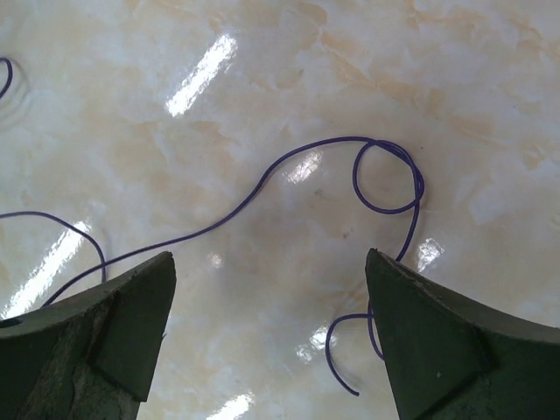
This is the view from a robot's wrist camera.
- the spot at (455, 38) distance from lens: 0.139 m
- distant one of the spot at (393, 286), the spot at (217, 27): the spot at (217, 27)
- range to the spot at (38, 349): 0.062 m
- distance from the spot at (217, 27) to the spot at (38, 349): 0.146 m
